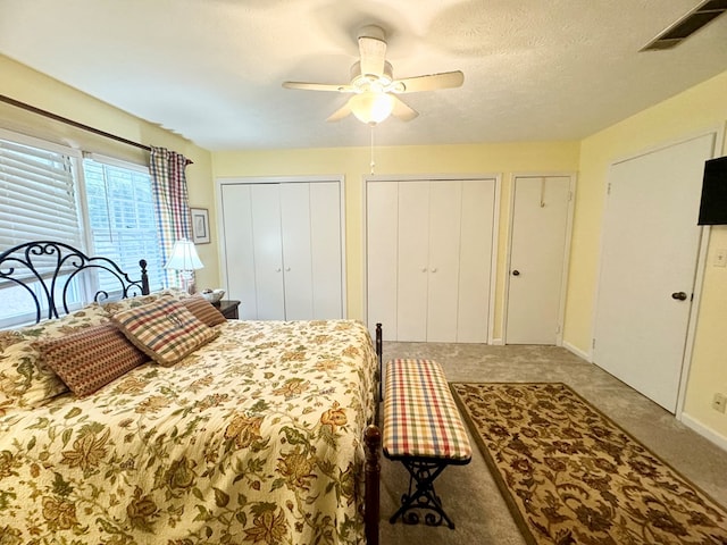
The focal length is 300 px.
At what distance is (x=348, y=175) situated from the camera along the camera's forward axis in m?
3.65

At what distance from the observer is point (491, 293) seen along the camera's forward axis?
365cm

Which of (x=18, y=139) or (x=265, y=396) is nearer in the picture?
(x=265, y=396)

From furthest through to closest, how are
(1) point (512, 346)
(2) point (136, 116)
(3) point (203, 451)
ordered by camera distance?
1. (1) point (512, 346)
2. (2) point (136, 116)
3. (3) point (203, 451)

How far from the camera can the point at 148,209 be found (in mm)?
2738

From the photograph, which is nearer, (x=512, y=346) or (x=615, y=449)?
(x=615, y=449)

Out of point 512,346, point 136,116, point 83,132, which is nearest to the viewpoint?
point 83,132

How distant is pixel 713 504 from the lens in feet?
5.06

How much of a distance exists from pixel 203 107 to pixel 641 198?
3.73m

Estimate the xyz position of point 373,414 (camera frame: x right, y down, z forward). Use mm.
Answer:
(59, 869, 1815)

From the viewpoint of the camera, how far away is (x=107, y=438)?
1.14 m

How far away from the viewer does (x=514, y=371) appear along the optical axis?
3008 millimetres

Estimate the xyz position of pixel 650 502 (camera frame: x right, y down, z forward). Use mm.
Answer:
(1496, 1200, 1554)

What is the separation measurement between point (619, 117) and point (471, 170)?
1.33 meters

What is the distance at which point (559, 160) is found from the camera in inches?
133

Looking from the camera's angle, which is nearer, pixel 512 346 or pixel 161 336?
pixel 161 336

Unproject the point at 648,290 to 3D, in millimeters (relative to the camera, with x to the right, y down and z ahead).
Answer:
(2391, 148, 2504)

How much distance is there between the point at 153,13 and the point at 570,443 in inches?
132

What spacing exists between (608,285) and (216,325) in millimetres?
3634

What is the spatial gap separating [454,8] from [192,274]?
10.1 feet

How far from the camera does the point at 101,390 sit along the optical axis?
1.42m

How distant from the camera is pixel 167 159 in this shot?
2.76 meters

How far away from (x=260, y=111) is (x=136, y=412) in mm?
2291
